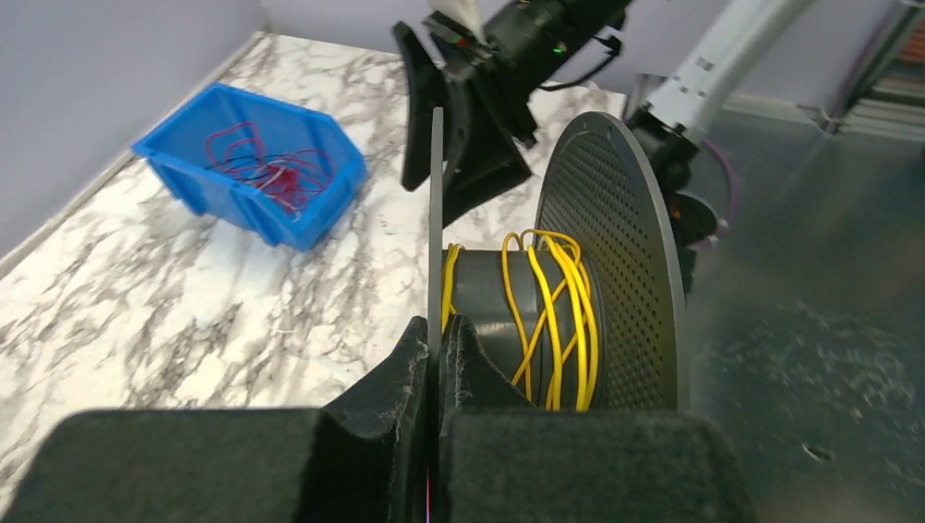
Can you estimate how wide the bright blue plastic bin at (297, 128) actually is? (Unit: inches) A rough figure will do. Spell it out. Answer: seven inches
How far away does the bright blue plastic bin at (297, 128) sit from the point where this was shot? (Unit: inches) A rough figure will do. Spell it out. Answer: twenty-five inches
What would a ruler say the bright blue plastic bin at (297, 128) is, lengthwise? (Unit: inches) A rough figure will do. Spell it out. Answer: ten inches
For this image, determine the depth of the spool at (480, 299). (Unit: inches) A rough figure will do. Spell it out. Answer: seven inches
